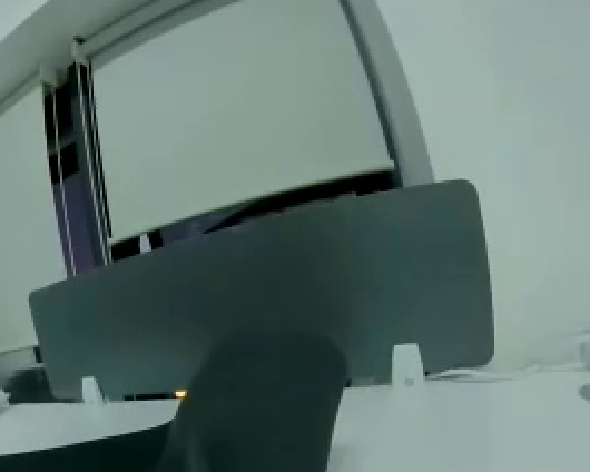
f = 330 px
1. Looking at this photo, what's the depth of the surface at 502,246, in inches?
19.0 in.
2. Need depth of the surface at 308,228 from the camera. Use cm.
45.0 cm.
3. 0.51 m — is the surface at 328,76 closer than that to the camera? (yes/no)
No.
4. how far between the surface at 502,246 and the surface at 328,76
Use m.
0.494 m.
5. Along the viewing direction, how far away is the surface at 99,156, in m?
0.837 m.
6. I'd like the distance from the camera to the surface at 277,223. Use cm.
45.8 cm.
